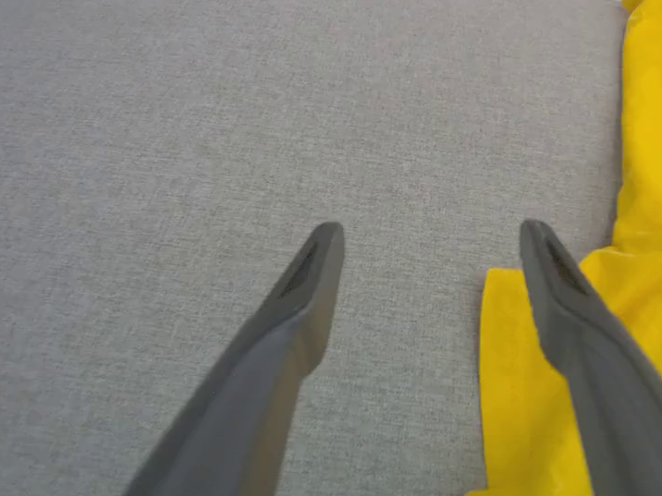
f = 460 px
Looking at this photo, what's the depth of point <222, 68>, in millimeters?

~265 mm.

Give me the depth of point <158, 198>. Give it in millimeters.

~224 mm.

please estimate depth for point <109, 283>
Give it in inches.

~8.1 in.

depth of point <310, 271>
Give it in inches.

~3.8 in.

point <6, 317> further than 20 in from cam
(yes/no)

No.

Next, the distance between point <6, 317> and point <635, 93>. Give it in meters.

~0.333 m.

